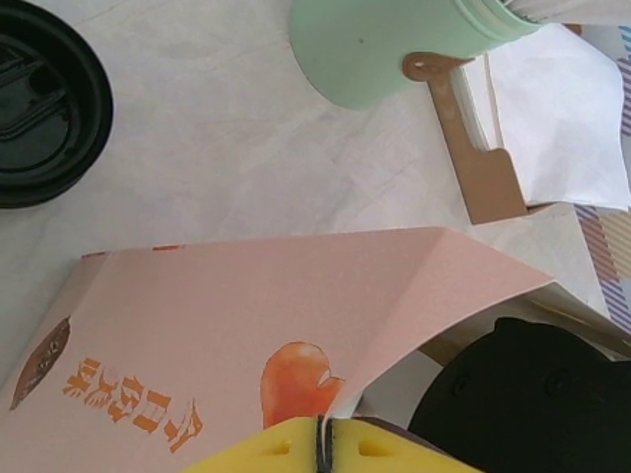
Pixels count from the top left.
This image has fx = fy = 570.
Question: From the camera's view, which way should the gripper move to reach the black lid: right or left?
Answer: Left.

Question: As the camera sees it, are both 'the gripper isn't right of the black lid' and 'the black lid isn't left of the gripper' true?
Answer: No.

